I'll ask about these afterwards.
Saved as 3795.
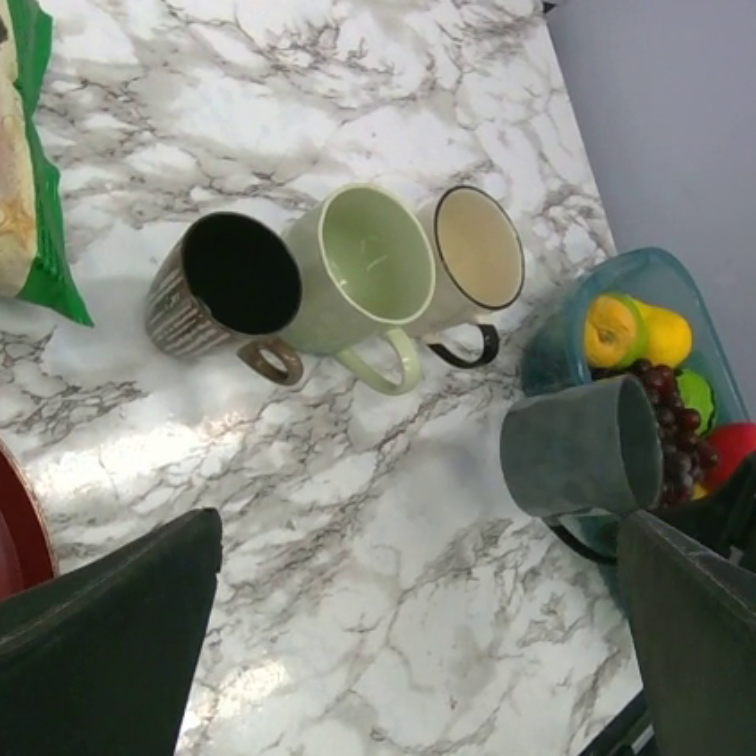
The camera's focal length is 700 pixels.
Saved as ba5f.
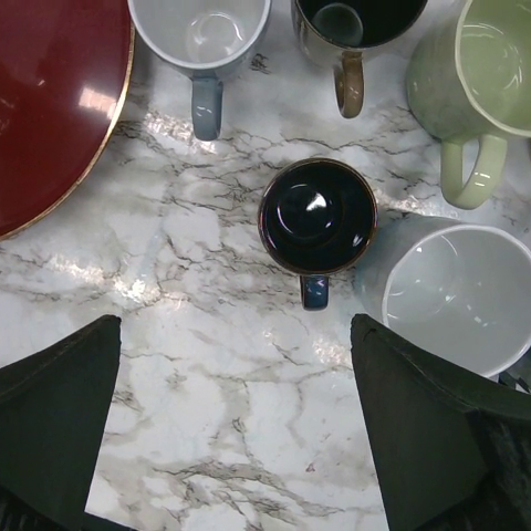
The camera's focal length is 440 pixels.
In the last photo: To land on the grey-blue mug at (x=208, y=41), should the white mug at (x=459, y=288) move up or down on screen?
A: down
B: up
B: up
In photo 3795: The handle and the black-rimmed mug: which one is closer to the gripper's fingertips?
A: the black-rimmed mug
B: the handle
B: the handle
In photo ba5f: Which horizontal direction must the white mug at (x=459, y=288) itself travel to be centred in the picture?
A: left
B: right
A: left
